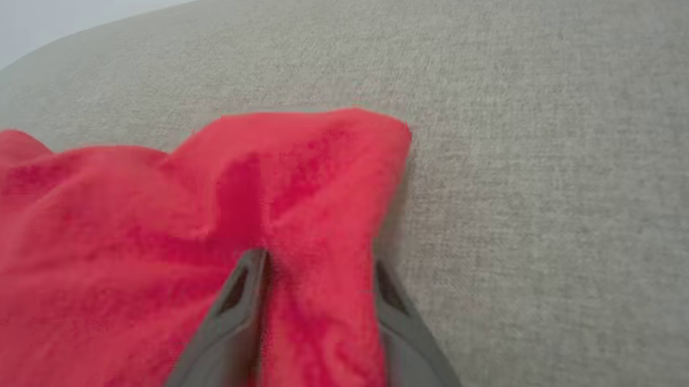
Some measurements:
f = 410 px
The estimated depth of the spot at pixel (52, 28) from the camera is 26.9in.
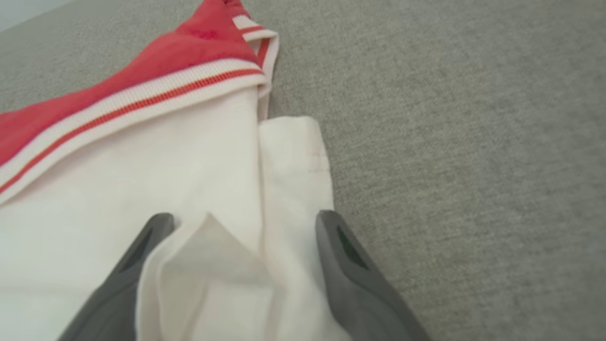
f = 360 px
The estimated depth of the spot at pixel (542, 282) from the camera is 3.4in.
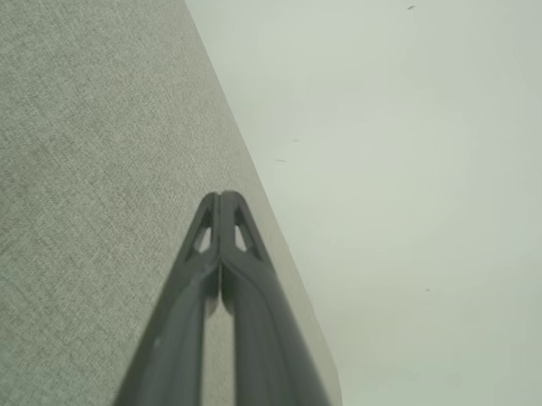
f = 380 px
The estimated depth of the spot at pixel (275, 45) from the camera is 22.5in.
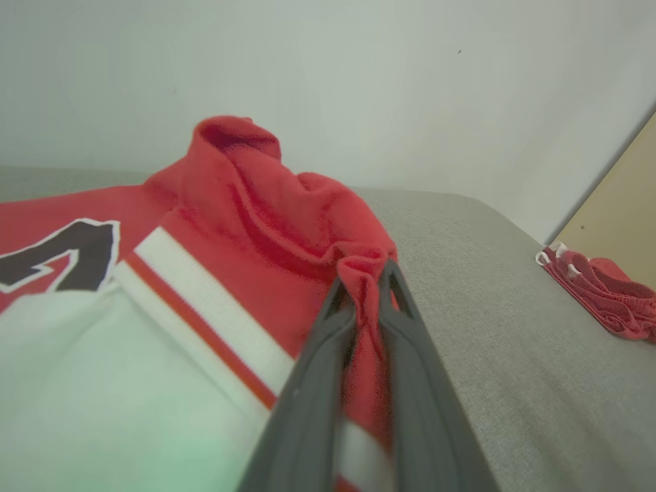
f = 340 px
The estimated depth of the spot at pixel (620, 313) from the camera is 13.6in.
